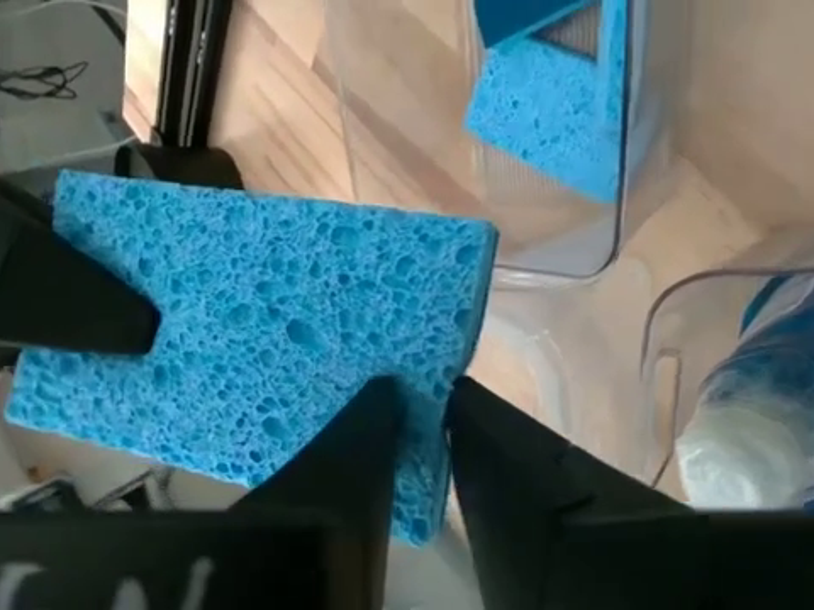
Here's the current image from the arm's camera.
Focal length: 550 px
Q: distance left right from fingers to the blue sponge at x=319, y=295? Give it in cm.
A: About 2.2 cm left.
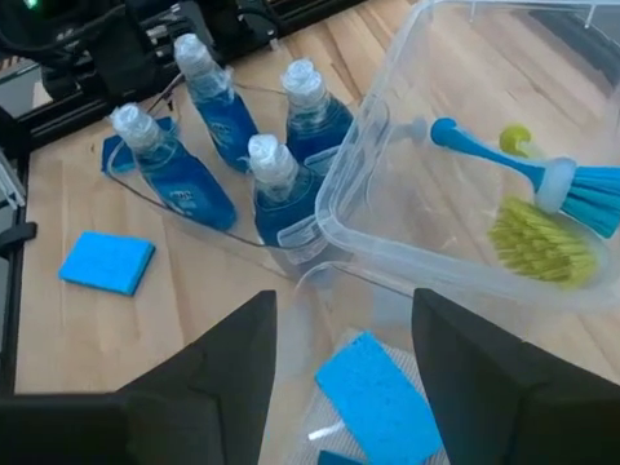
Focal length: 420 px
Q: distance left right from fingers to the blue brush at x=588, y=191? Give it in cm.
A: About 14.1 cm right.
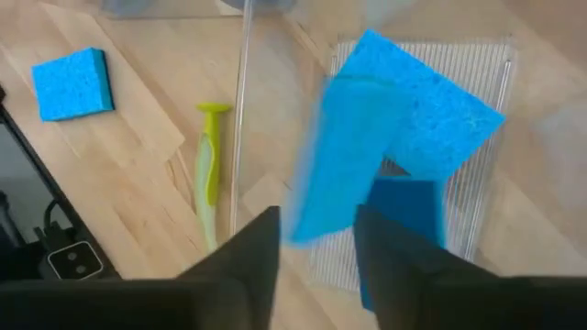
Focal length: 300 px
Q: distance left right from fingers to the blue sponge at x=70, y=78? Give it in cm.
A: About 24.9 cm left.
